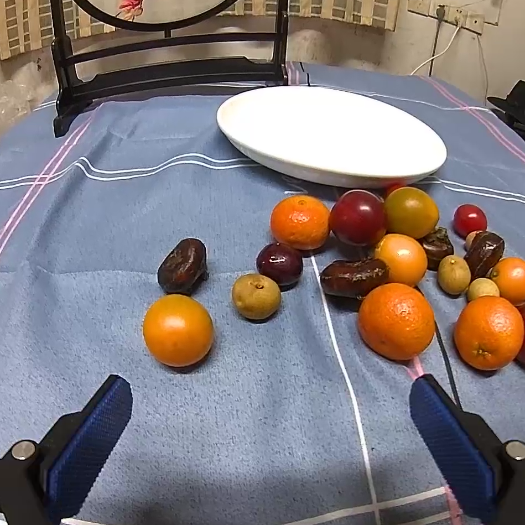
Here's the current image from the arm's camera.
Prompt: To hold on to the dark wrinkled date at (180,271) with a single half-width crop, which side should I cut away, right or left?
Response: Right

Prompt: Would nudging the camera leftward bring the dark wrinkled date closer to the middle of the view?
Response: Yes

